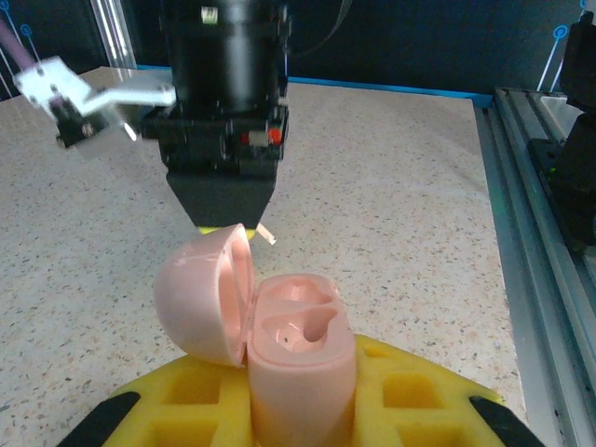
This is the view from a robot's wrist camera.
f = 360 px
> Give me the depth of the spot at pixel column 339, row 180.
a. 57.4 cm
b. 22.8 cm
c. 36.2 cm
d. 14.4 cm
c
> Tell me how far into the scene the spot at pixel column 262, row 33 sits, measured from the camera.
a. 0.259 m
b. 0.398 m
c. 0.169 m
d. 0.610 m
c
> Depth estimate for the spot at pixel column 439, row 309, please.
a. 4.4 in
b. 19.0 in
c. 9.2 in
c
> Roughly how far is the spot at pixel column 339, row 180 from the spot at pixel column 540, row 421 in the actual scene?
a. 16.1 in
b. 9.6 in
b
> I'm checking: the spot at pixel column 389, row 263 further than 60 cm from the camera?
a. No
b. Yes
a
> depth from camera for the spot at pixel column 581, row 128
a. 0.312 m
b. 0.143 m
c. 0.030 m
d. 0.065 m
a
